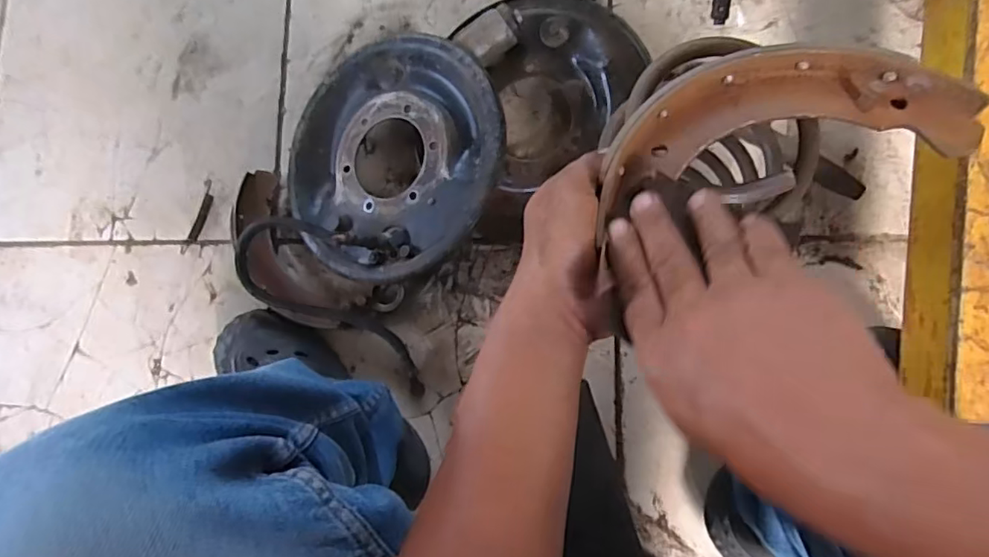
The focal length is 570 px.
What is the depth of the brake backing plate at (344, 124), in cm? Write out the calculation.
Opposite edges: (395, 35), (395, 282)
Actual size ≈ 27.4 cm
Apparent size = 282 − 35 = 247 px
Depth = focal length × actual size / apparent size = 570 × 27.4 / 247 = 63.2 cm
